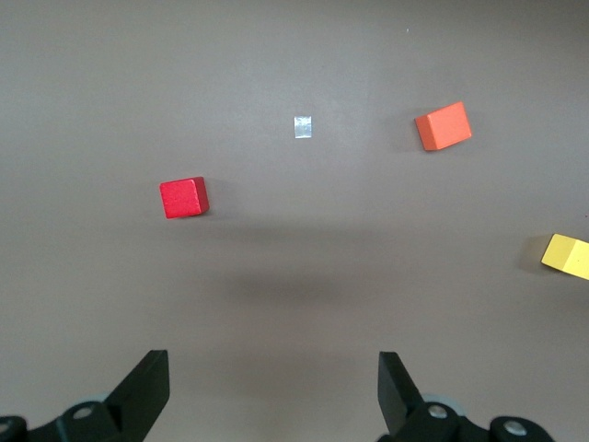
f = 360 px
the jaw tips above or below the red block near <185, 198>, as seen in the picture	below
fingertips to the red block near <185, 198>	left 0.139 m, then up 0.070 m, then forward 0.315 m
